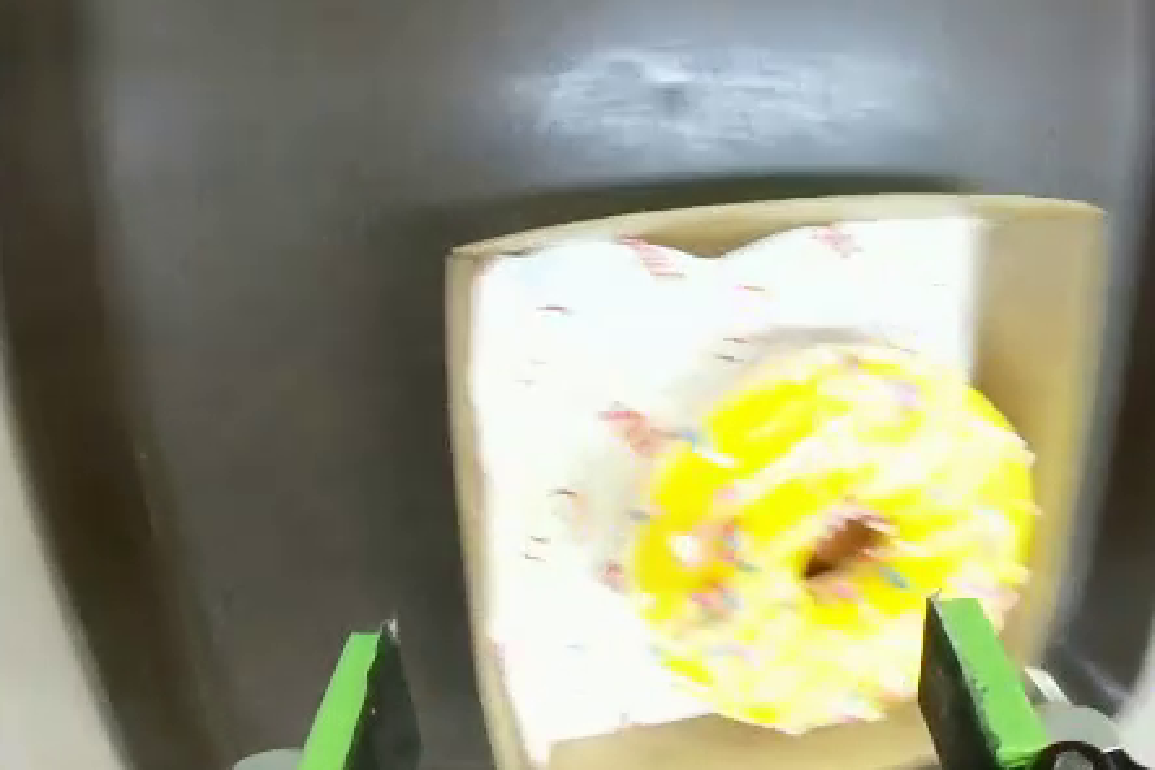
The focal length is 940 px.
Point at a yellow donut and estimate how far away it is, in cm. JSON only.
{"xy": [851, 485], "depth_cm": 18.9}
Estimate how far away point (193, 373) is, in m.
0.189
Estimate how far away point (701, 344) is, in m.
0.206
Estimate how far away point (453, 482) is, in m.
0.210
